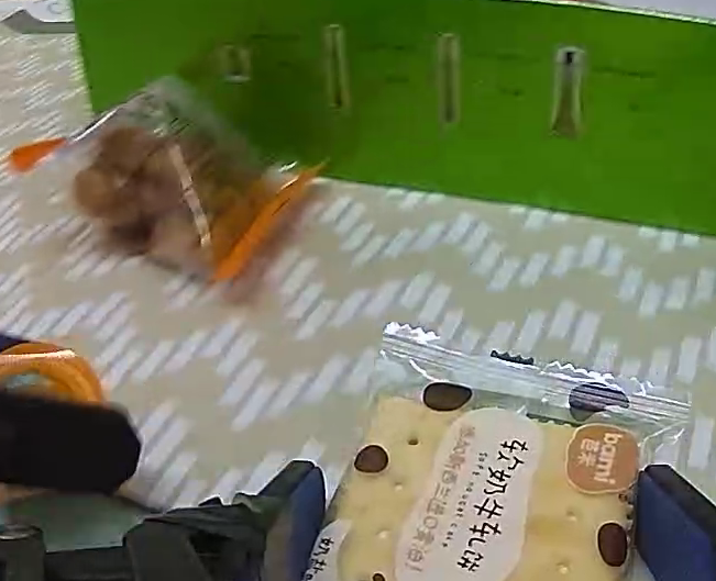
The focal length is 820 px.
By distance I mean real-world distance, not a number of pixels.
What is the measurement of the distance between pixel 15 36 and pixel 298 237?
322 mm

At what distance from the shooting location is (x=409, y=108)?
25.0cm

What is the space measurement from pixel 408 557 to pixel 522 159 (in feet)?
0.491

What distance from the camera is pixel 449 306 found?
219 millimetres

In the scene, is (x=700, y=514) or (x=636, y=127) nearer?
(x=700, y=514)

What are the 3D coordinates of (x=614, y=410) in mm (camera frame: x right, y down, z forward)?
(50, 24, 154)

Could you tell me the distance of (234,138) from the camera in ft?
0.798

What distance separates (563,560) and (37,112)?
32.3cm

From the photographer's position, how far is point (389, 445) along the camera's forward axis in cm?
14.6

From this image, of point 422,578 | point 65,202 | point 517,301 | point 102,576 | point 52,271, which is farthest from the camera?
point 65,202

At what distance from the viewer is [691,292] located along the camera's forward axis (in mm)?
215

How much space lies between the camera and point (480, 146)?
248mm

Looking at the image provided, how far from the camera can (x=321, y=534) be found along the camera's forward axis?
132 mm

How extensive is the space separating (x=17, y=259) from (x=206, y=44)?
9.5 cm

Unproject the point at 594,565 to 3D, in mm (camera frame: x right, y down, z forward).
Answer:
(36, 44, 121)

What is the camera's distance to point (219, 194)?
9.07 inches

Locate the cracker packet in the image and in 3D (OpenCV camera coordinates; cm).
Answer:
(497, 534), at (2.2, 4.0, 12.8)

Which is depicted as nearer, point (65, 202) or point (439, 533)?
point (439, 533)
